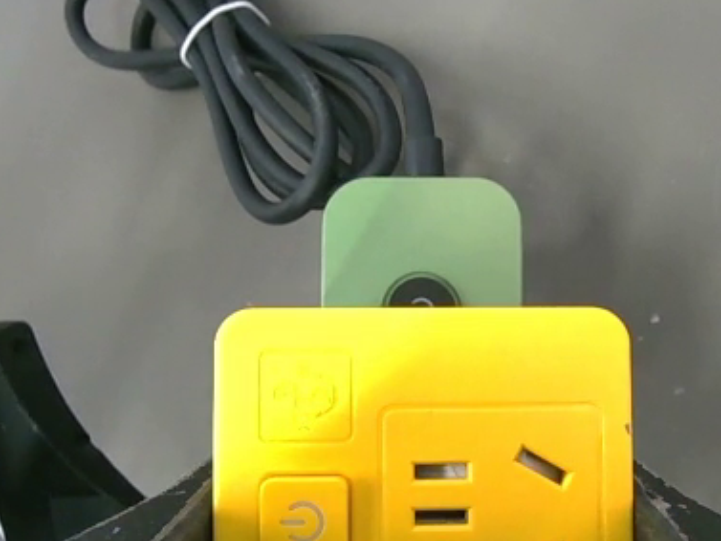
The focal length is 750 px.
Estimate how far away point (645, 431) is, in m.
0.217
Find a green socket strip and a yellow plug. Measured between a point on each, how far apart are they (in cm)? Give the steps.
Green socket strip: pixel (404, 239), depth ≈ 16.6 cm
Yellow plug: pixel (421, 469), depth ≈ 10.4 cm
Offset across the image ≈ 4.1 cm
Depth offset = 16.6 - 10.4 = 6.2 cm
Straight-line distance = √(offset across the image² + depth offset²) = √(4.1² + 6.2²) = 7.4 cm
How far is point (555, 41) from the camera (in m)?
0.226
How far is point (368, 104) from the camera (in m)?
0.241
